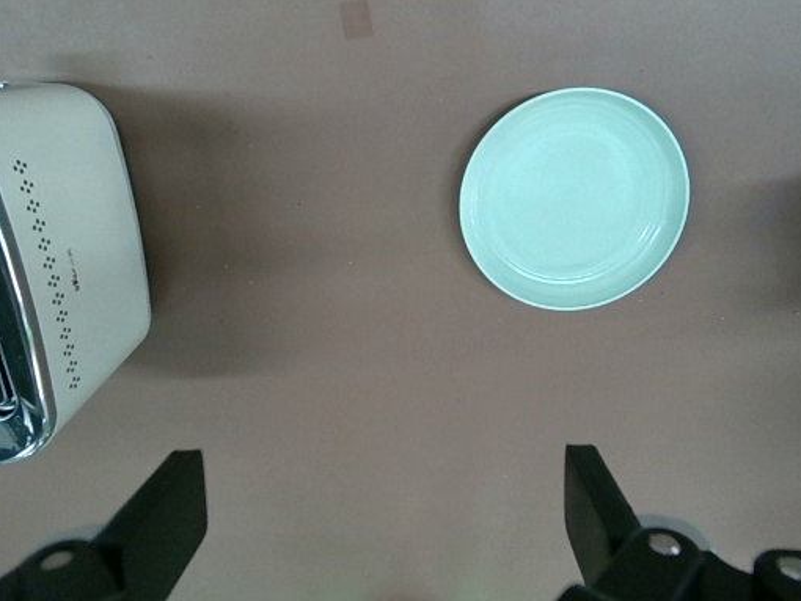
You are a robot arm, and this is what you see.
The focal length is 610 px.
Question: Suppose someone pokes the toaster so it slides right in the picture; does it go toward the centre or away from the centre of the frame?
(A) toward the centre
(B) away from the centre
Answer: (A)

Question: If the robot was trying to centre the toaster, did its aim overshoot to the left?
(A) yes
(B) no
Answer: (B)

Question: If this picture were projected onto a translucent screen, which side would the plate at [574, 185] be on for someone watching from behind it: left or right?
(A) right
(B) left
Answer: (B)

